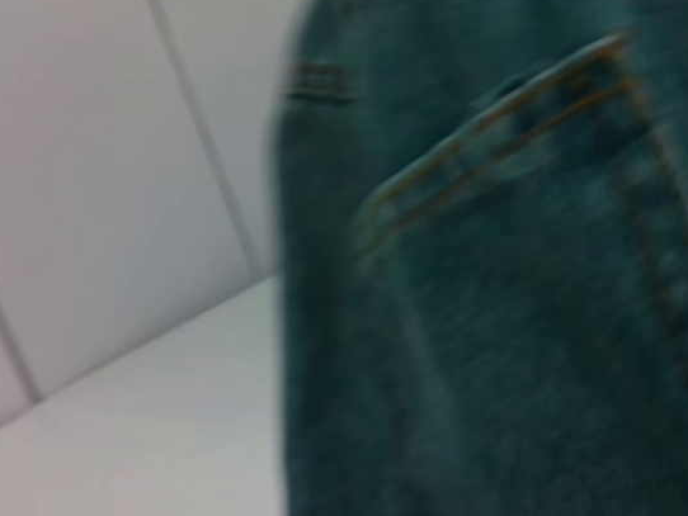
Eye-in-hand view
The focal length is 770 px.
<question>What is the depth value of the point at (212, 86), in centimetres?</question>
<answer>100.2</answer>
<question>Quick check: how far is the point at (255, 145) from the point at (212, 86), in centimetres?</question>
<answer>9.1</answer>
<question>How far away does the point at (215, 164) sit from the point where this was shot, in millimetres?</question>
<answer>1044</answer>
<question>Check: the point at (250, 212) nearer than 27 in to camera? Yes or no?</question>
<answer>No</answer>
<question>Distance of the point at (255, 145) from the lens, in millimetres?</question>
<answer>1018</answer>
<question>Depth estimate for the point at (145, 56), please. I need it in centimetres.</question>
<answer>99.8</answer>
